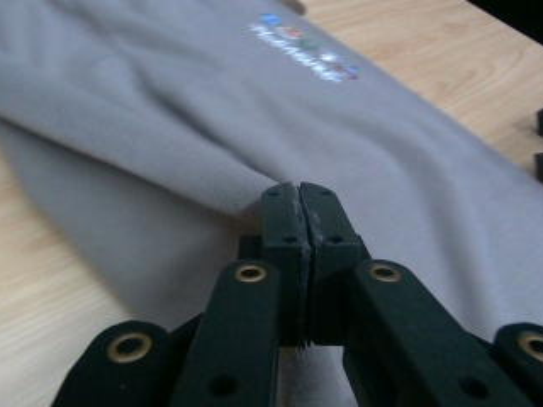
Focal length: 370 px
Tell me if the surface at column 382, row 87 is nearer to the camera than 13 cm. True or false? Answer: false
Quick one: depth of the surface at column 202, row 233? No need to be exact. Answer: 19 cm
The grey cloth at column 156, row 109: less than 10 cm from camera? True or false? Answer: false
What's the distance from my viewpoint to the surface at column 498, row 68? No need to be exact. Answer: 37 cm
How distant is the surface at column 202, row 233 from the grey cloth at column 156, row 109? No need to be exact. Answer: 10 cm
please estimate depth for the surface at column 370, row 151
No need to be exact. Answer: 25 cm
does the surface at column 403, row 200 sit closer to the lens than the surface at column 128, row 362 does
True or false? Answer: false
